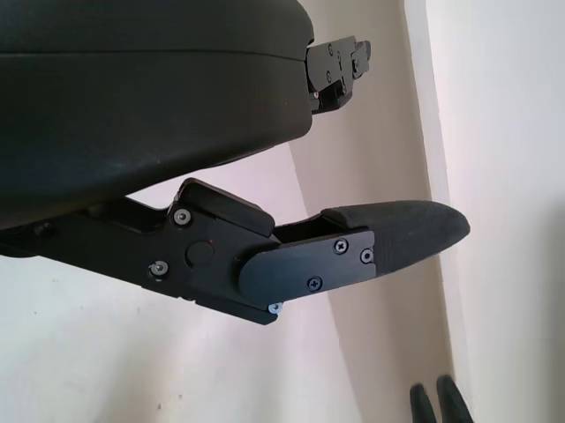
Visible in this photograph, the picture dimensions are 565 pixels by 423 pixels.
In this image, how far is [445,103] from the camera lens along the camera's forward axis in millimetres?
431

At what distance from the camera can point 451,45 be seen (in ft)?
1.348

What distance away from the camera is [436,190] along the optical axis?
432mm
